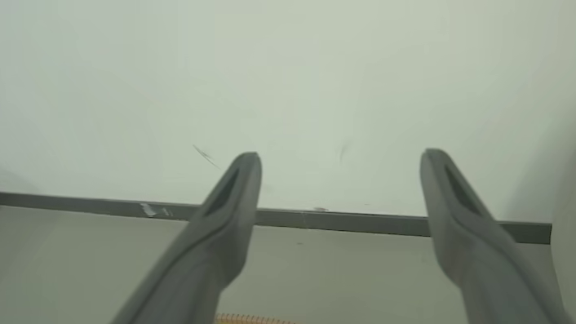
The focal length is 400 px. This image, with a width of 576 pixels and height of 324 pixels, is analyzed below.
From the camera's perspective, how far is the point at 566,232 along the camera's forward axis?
41.7cm

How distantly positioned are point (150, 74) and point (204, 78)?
0.09m

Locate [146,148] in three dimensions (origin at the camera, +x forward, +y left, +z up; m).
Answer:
(0.762, 0.257, 0.025)

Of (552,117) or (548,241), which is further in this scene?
(548,241)

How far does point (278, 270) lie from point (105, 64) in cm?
44.0

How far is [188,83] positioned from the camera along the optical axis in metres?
0.62

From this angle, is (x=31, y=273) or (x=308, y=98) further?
(x=31, y=273)

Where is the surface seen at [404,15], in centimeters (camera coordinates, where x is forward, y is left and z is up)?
(44.5, -13.3, 16.7)

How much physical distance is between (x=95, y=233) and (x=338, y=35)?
2.310ft

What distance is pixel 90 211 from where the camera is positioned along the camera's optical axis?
3.169 feet

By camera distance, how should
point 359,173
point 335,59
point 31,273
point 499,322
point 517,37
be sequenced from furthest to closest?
point 31,273
point 359,173
point 335,59
point 517,37
point 499,322

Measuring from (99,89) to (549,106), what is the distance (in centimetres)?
67.5

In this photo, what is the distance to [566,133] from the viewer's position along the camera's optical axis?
471 mm

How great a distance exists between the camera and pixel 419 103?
0.51 m

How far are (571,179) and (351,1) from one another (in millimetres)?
312

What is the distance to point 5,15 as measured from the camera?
653 millimetres

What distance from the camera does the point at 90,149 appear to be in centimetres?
81.7

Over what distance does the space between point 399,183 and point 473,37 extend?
10.07 inches

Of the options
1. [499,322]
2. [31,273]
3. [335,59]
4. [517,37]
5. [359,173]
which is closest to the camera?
[499,322]

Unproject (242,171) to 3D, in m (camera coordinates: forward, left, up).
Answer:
(0.102, 0.011, -0.002)

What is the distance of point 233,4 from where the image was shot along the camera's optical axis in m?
0.51

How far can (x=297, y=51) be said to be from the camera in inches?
20.61

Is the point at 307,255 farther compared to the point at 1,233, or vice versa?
the point at 1,233
